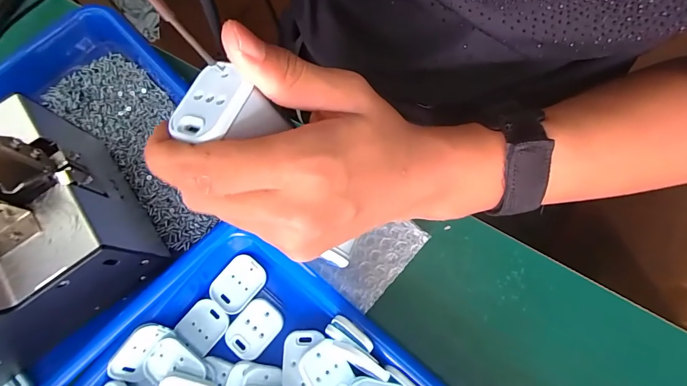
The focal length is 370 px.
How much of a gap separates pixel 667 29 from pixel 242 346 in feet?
0.946

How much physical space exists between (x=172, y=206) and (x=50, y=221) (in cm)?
8.6

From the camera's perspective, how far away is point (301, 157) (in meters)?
0.144

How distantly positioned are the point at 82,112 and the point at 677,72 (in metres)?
0.427

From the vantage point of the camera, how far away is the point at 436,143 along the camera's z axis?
0.193 meters

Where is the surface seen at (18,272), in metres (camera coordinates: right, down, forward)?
(-0.173, 0.042, 0.195)

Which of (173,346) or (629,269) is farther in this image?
(629,269)

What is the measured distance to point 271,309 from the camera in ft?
0.854

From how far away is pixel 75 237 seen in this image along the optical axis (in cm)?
19.9

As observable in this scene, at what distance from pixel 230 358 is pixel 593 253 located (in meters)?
0.347

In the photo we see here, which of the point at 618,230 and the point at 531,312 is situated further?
the point at 618,230

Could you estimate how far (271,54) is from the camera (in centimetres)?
14.7

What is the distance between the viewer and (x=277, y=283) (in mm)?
266

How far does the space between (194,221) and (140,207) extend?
0.141ft

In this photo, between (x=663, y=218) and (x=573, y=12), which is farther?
(x=663, y=218)

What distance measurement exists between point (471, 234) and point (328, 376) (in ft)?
0.477

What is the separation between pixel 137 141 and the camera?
298 millimetres

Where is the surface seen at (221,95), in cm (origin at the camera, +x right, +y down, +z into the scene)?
(-5.0, -4.0, 15.0)

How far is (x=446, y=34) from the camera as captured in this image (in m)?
0.241

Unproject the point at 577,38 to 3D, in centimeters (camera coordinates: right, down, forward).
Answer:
(11.5, -7.6, 18.0)

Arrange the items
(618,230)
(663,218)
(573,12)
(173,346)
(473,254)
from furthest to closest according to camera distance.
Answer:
(618,230) > (663,218) > (473,254) > (173,346) > (573,12)

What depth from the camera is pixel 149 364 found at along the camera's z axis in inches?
9.56

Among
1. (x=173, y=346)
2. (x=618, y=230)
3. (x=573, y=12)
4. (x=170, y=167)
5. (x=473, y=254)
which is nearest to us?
(x=170, y=167)
